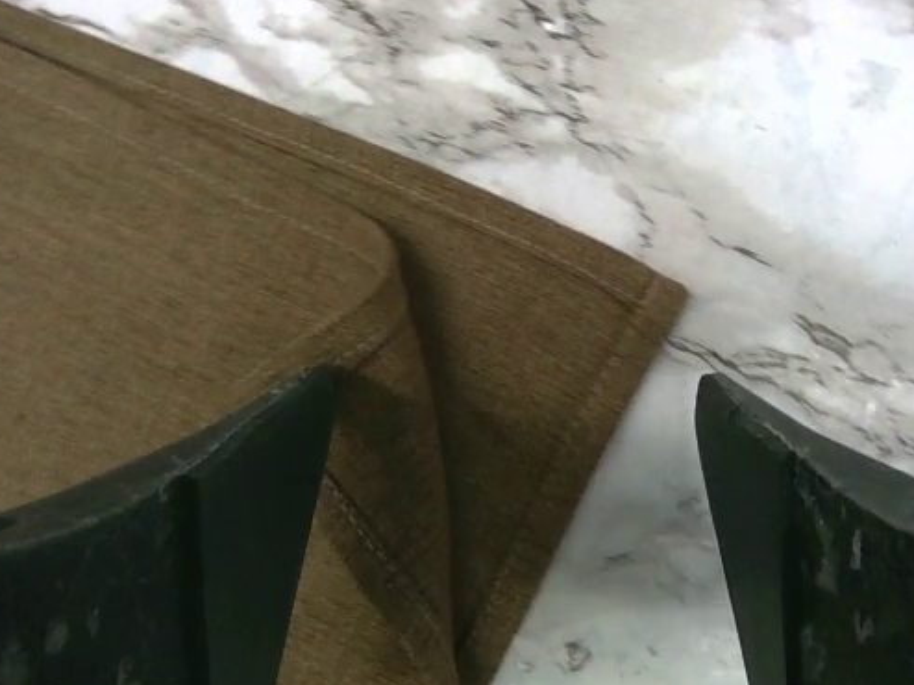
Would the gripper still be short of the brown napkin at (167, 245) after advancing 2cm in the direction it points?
Yes.
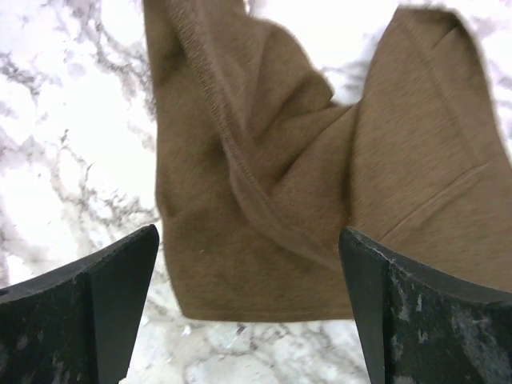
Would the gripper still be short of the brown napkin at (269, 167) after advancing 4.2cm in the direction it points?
Yes.
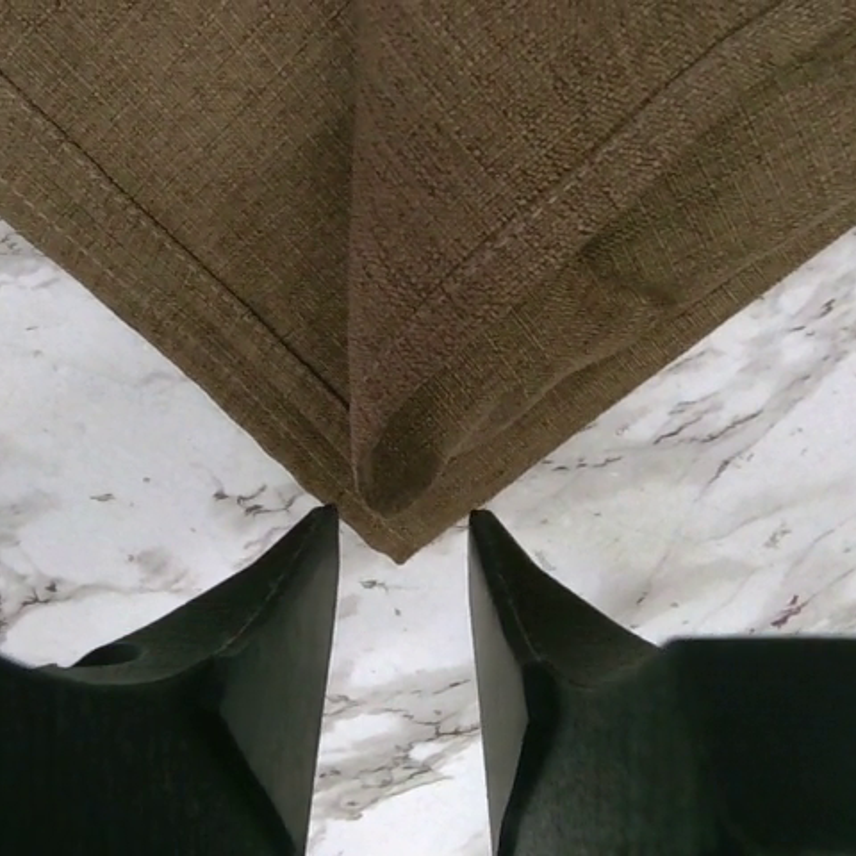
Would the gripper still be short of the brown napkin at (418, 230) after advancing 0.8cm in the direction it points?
Yes.
